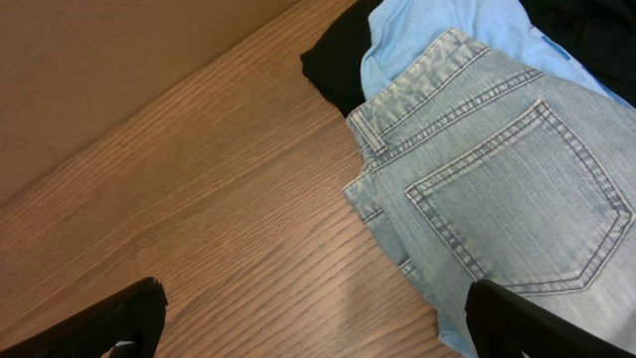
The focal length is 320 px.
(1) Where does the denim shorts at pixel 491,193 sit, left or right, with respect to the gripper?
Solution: right
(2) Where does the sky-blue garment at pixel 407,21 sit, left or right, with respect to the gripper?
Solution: right
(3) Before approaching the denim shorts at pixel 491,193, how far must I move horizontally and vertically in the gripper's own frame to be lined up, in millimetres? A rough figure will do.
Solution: 139 right and 46 down
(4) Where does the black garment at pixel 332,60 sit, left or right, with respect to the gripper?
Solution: right
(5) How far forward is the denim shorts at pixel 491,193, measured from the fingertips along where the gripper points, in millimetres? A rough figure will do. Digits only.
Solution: 156
